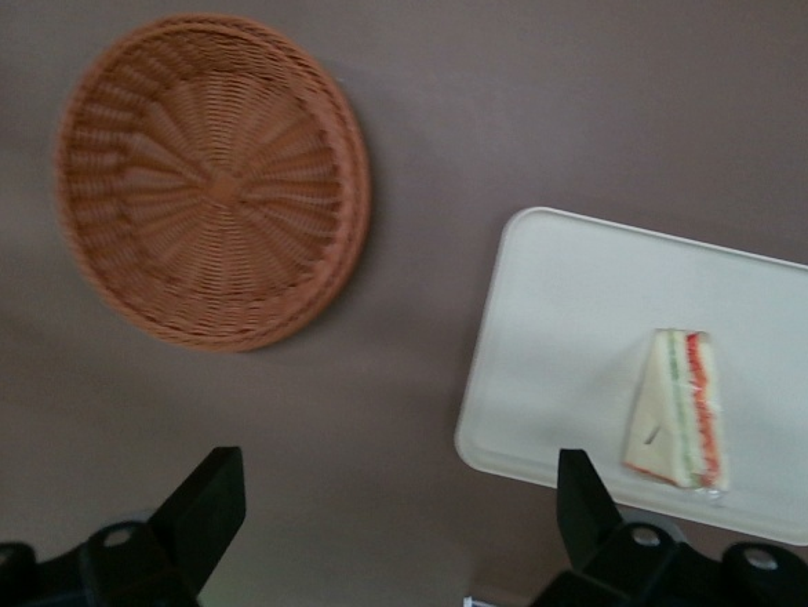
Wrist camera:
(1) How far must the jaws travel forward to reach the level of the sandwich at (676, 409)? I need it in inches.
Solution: 10.8 in
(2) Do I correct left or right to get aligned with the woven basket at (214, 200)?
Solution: Left
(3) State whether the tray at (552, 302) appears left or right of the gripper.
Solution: Right
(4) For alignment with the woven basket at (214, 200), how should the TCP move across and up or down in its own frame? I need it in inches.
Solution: Left by 8.1 in, up by 2.8 in
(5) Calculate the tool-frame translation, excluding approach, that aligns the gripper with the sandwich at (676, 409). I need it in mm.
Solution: Right by 210 mm, down by 101 mm
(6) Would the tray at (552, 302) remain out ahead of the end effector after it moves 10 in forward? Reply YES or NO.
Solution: YES
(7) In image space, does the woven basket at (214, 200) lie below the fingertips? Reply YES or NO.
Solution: NO
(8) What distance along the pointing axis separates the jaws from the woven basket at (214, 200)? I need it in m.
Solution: 0.366 m
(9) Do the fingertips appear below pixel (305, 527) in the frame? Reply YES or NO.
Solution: NO
